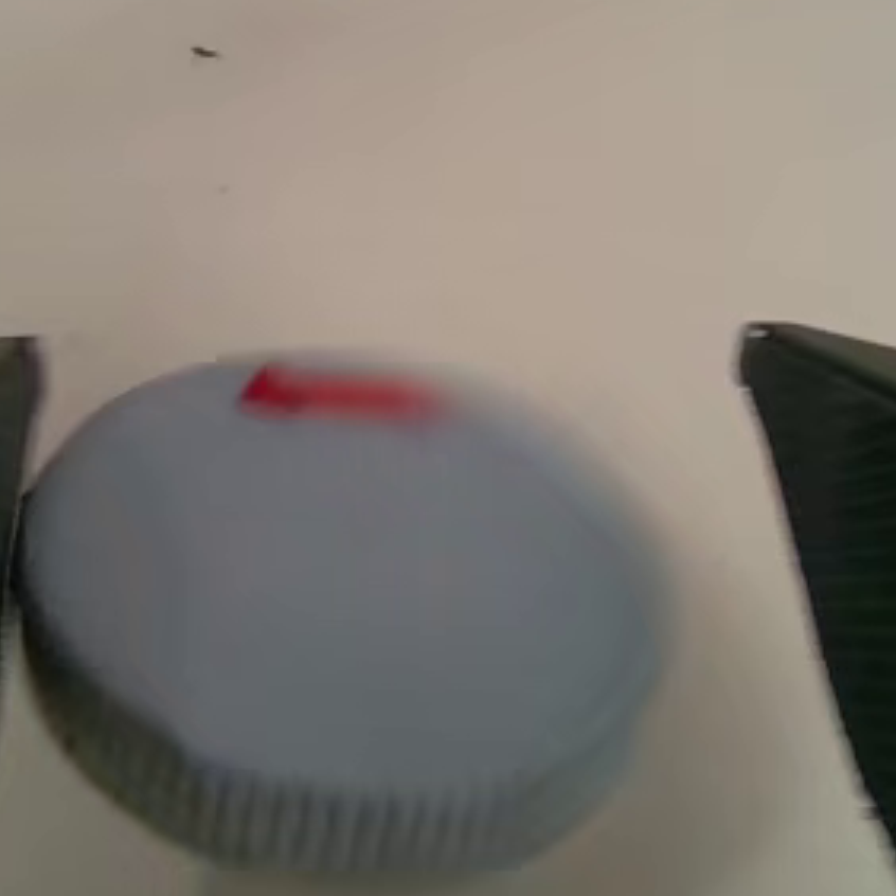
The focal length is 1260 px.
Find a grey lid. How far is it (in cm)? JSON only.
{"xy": [338, 611], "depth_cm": 8.4}
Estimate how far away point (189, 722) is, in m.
0.076
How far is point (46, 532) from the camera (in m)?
0.088
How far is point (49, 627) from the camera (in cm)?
8.2
